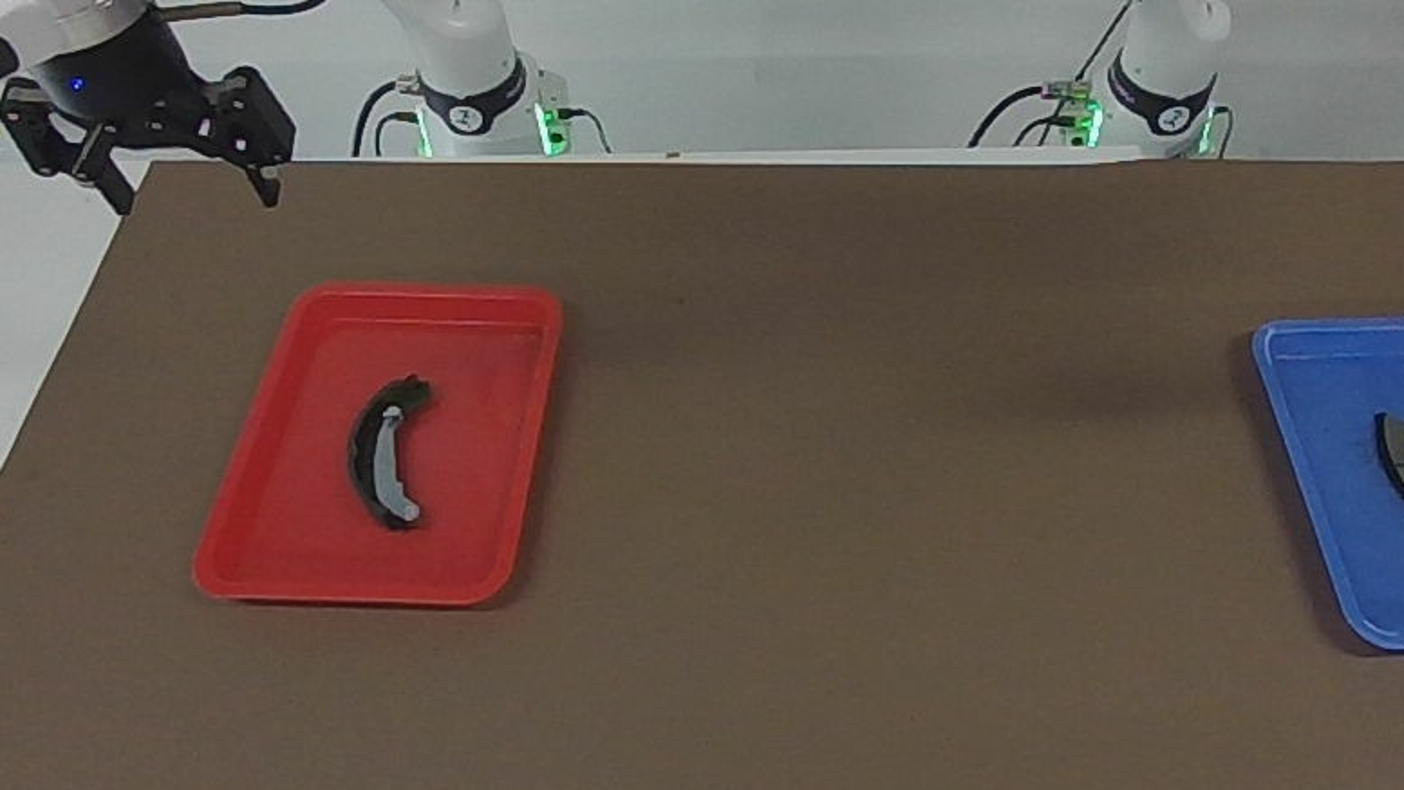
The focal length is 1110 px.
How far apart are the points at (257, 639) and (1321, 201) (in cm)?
113.6
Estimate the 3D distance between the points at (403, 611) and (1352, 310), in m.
0.953
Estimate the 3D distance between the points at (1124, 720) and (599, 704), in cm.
42.0
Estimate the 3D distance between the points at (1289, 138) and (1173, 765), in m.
1.573
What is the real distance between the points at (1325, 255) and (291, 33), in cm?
160.0
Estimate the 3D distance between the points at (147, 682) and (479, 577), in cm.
26.6
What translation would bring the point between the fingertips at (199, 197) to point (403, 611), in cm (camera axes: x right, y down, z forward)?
6.3, 31.3, 18.9
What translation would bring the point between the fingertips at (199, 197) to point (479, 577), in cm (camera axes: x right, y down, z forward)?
12.2, 28.7, 20.1
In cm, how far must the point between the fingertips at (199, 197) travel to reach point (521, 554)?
37.8
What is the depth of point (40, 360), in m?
1.068
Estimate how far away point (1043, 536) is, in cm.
97.8
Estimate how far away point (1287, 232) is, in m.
1.194
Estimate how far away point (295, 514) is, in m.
0.974
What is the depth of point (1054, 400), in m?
1.069
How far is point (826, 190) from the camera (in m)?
1.226
